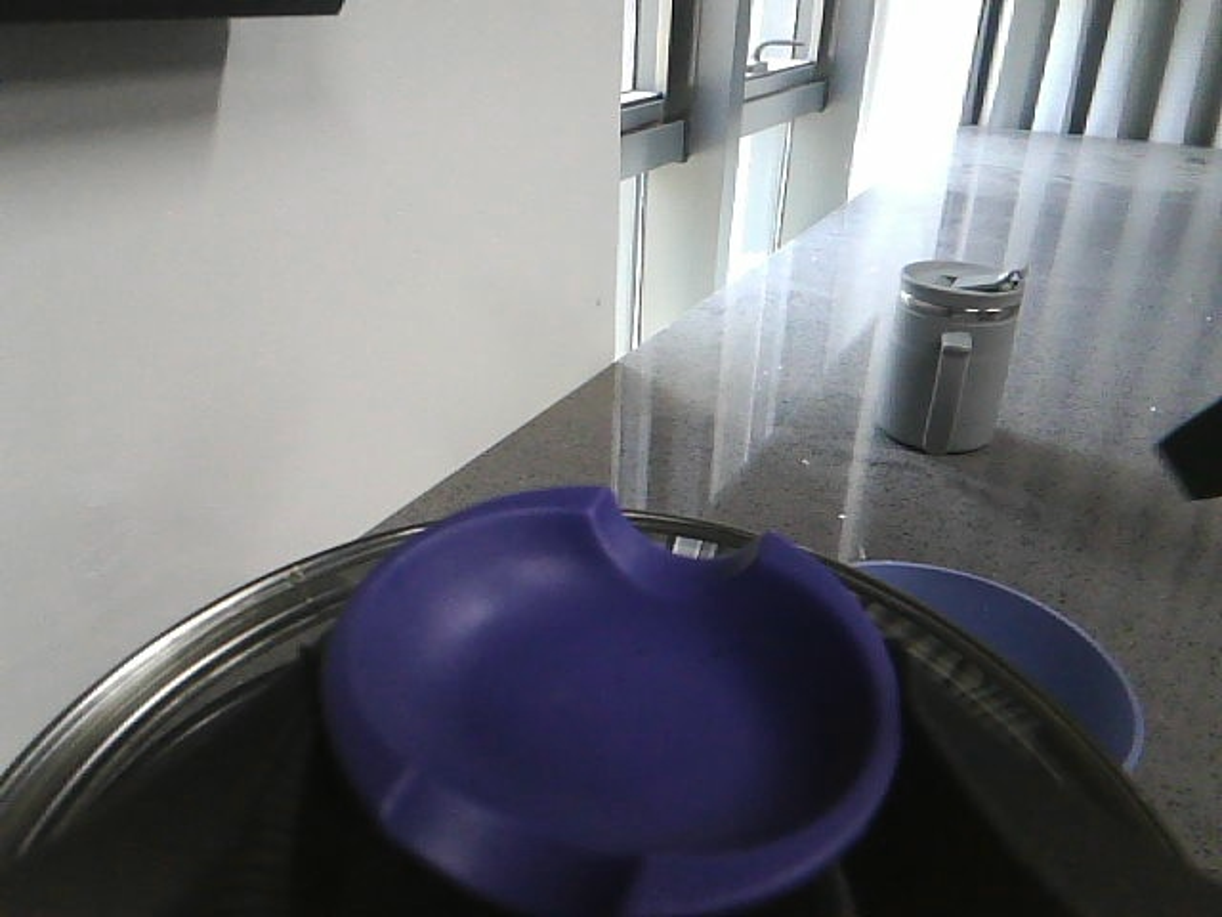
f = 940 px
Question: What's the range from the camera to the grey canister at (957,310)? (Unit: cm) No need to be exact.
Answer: approximately 65 cm

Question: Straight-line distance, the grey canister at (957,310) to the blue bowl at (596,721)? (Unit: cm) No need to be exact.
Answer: approximately 60 cm

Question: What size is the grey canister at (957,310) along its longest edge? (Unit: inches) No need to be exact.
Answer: approximately 6 in

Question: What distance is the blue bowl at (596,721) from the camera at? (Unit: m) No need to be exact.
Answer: approximately 0.10 m

